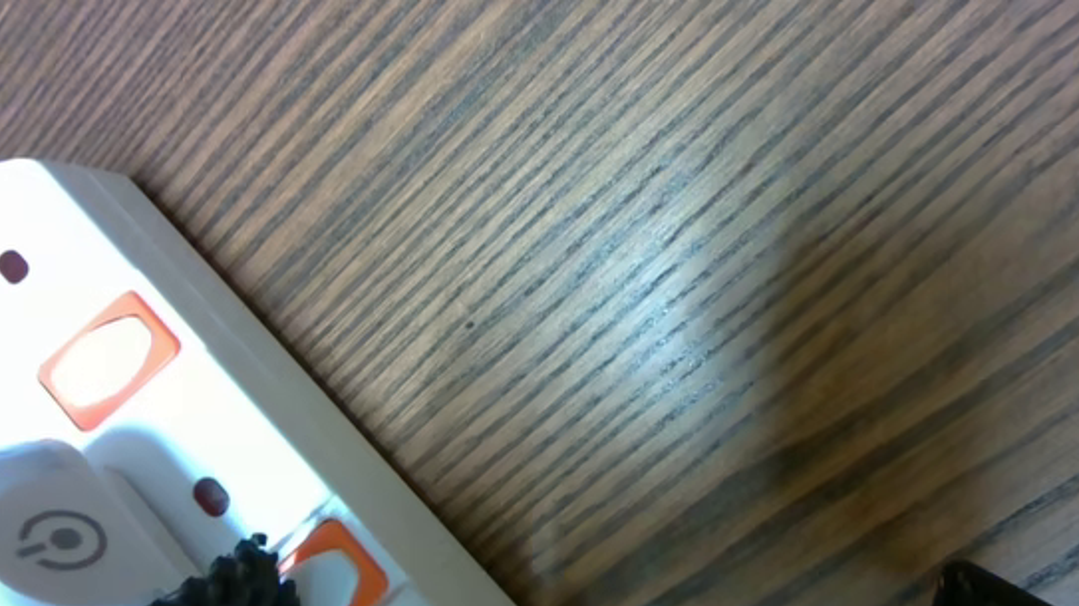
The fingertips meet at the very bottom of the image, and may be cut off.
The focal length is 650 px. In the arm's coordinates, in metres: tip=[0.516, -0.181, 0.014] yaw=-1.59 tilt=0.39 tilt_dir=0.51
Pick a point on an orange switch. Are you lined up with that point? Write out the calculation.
Orange switch: at (350, 567)
Spot straight below the gripper: (646, 539)
Offset right in the image ≈ -0.047 m
Offset up in the image ≈ -0.002 m
Image right, in the arm's axes = (cos(yaw), sin(yaw)) = (cos(-1.59), sin(-1.59)) = (-0.019, -1.000)
Image up, in the arm's axes = (-sin(yaw), cos(yaw)) = (1.000, -0.019)
Move = offset right × image right + offset up × image up = -0.047 × (-0.019, -1.000) + (-0.002) × (1.000, -0.019) = (-0.001, 0.047) m
Goal = tip + move = (0.516, -0.181) + (-0.001, 0.047) = (0.515, -0.134) m
Length of the move = √((-0.001)² + 0.047²) = 0.047 m
Lined up (within 0.02 m)? 0.047 ≥ 0.02, so no
